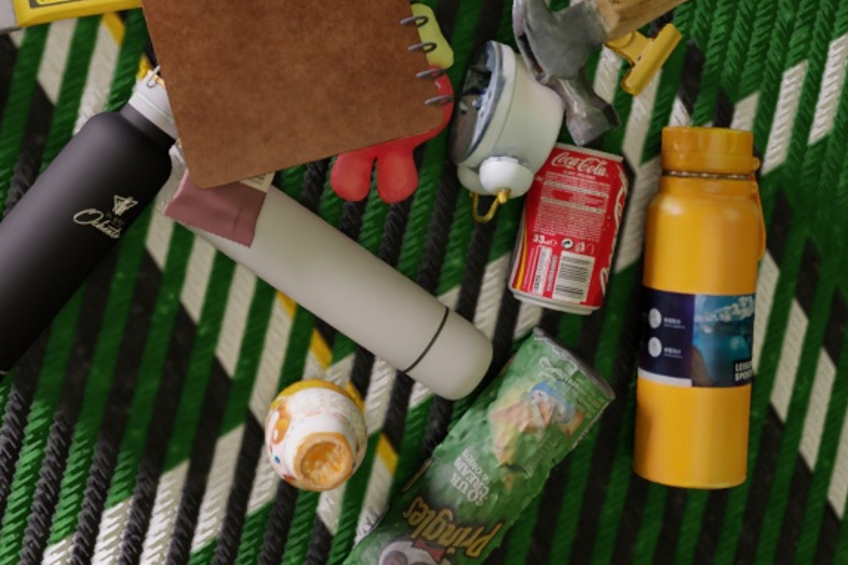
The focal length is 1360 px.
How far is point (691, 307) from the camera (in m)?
0.87
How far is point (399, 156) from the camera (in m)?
0.85
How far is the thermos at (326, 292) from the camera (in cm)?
86.7
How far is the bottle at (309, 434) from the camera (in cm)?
83.8
